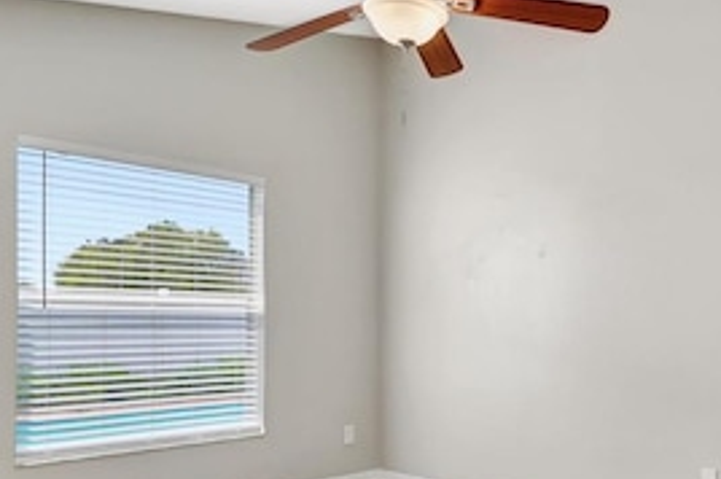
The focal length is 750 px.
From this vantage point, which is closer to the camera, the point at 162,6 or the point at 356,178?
the point at 162,6

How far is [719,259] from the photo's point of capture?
135 inches

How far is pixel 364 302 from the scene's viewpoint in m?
5.16

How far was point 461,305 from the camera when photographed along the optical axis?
4.69 metres

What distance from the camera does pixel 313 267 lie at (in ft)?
16.2

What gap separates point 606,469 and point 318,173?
2587 millimetres

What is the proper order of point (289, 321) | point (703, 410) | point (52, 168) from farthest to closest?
1. point (289, 321)
2. point (52, 168)
3. point (703, 410)

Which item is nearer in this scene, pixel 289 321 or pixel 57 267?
pixel 57 267

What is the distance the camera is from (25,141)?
396cm

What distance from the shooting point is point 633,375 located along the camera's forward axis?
374 centimetres

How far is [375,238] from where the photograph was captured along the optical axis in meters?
5.25

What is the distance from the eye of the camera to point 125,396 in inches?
164

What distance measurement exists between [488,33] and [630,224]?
155 cm

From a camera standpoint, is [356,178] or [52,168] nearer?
[52,168]

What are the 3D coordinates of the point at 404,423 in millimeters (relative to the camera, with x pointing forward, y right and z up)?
(4992, 324, -1274)

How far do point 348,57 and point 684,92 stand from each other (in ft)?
7.67

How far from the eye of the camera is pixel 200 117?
4.53m

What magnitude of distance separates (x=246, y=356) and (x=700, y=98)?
2.97 m

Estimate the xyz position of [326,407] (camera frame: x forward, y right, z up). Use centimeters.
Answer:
(491, -20, -113)

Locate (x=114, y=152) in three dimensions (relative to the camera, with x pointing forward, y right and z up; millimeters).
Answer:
(4203, -1264, 434)

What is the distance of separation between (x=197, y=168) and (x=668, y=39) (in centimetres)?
266

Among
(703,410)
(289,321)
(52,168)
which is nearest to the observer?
(703,410)

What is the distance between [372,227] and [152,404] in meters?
1.88
